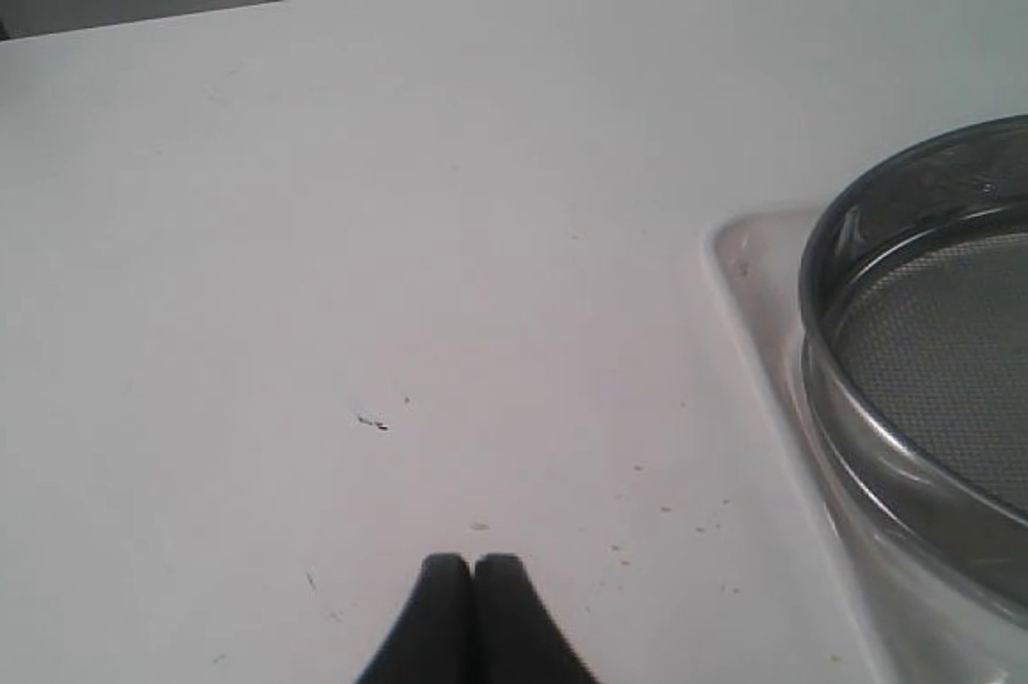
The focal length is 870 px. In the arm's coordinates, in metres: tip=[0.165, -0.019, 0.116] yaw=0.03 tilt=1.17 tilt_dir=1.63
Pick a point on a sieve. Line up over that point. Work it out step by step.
Sieve: at (938, 355)
Going straight down, the gripper lands: below the image
Offset right in the image: about 0.158 m
Offset up in the image: about 0.164 m
Image right, in the arm's axes = (cos(yaw), sin(yaw)) = (cos(0.03), sin(0.03)) = (1.000, 0.030)
Image up, in the arm's axes = (-sin(yaw), cos(yaw)) = (-0.030, 1.000)
Move = offset right * image right + offset up * image up = 0.158 * (1.000, 0.030) + 0.164 * (-0.030, 1.000) = (0.153, 0.169) m
Goal = tip + move = (0.165, -0.019) + (0.153, 0.169) = (0.318, 0.150) m
Length of the move = sqrt(0.153^2 + 0.169^2) = 0.228 m
Lined up already (within 0.02 m)? 0.228 >= 0.02, so no
